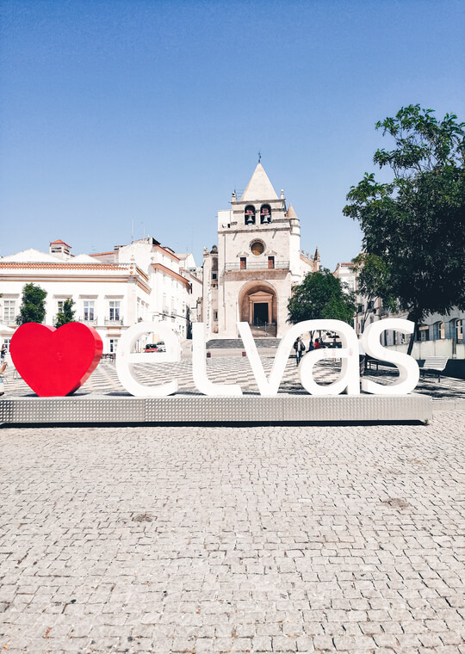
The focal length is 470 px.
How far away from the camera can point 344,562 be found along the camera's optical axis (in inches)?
156

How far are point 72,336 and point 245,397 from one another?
426 cm

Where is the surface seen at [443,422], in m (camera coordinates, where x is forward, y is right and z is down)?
(10.01, 4.48, 2.04)

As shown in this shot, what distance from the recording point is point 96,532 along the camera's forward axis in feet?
14.9

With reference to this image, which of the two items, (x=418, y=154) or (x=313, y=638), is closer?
(x=313, y=638)

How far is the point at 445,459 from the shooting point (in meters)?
7.04

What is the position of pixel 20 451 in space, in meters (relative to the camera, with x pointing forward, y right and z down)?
(7.80, -3.52, 2.06)

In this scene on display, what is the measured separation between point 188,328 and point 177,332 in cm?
922

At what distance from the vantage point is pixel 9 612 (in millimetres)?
3307

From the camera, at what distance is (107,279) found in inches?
1857

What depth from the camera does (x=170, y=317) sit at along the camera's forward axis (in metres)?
64.5

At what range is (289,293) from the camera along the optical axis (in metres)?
59.0

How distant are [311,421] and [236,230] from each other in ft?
175

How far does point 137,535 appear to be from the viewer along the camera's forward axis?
4480 millimetres

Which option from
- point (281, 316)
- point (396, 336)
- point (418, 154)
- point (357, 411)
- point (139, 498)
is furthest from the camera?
point (281, 316)

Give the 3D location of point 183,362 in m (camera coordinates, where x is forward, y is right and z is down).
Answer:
(35.19, -3.64, 2.67)

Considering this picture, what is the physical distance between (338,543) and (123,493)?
2.63 m

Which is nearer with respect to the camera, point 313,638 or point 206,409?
point 313,638

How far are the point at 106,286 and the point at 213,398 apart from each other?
39820mm

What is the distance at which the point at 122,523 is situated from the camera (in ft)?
15.6

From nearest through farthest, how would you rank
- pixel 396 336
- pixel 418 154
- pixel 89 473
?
pixel 89 473 → pixel 418 154 → pixel 396 336

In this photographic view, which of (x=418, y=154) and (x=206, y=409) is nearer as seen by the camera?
(x=206, y=409)

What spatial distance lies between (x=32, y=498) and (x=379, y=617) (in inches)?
159
